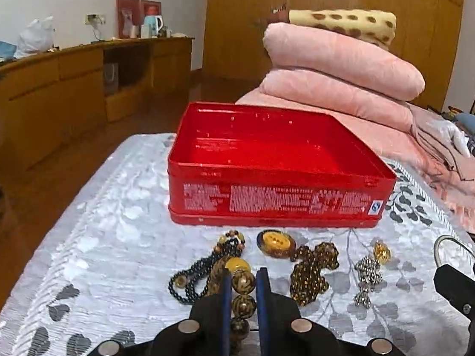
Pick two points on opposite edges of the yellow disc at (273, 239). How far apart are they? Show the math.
True span: about 2.7 cm
Endpoints: (262, 237), (290, 243)
Apparent span = sqrt((290 - 262)^2 + (243 - 237)^2) = 29 px
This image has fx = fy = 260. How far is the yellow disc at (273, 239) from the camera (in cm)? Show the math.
Depth = focal length * true span / apparent span = 260 * 2.7 / 29 = 24.2 cm
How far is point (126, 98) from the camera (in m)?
1.720
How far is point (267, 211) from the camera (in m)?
0.259
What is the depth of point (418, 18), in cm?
201.5
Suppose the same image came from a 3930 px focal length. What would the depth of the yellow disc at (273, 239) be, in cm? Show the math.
Depth = focal length * true span / apparent span = 3930 * 2.7 / 29 = 365.9 cm
